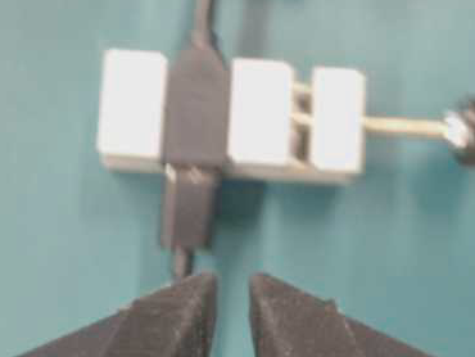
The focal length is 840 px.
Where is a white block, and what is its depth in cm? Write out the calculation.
Location: (135, 76)
Endpoints: (128, 168), (135, 52)
Span in the image = √((135 - 128)² + (168 - 52)²) = 116 px
Physical span ≈ 3.2 cm
Distance = focal length · physical span / span in the image = 840 · 3.2 / 116 = 23.2 cm
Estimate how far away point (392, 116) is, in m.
0.259
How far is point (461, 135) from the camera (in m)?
0.241
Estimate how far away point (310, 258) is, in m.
0.252
